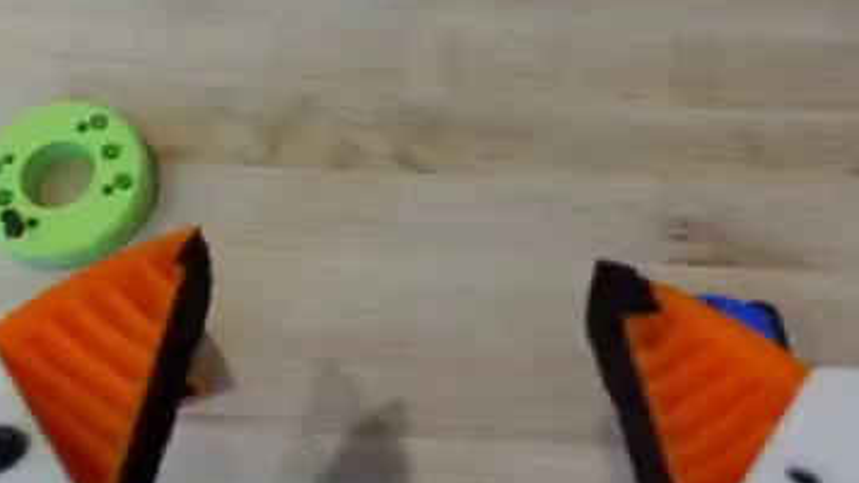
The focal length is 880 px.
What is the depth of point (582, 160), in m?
0.47
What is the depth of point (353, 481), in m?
0.41
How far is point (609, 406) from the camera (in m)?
0.41
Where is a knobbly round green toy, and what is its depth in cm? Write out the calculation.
Position in the image: (59, 235)
Opposite edges: (2, 248), (126, 124)
Apparent size = √((126 - 2)² + (248 - 124)²) = 175 px
Real size ≈ 8.7 cm
Distance = focal length × real size / apparent size = 880 × 8.7 / 175 = 43.7 cm
